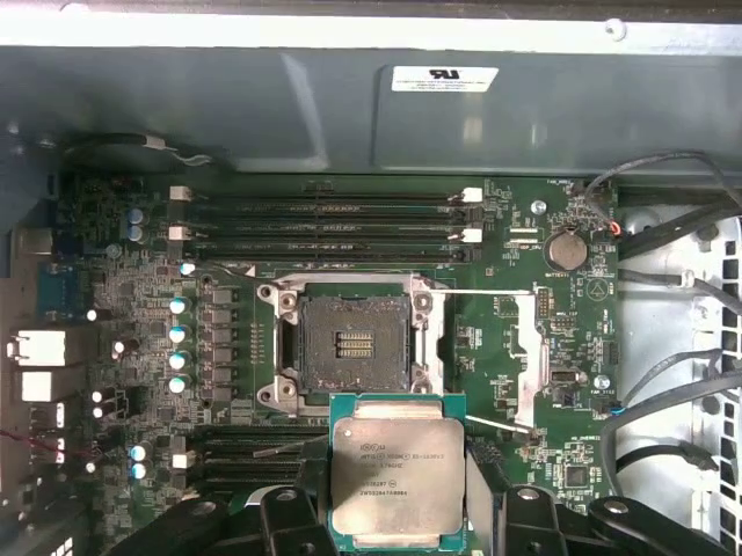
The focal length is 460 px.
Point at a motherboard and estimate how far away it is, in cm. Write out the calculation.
Location: (230, 301)
Endpoints: (19, 364), (617, 358)
Size in pixels = √((617 − 19)² + (364 − 358)²) = 598 px
True size ≈ 30.3 cm
Depth = focal length × true size / size in pixels = 460 × 30.3 / 598 = 23.3 cm
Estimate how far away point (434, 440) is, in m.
0.144
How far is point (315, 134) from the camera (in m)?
0.190
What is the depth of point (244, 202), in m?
0.248
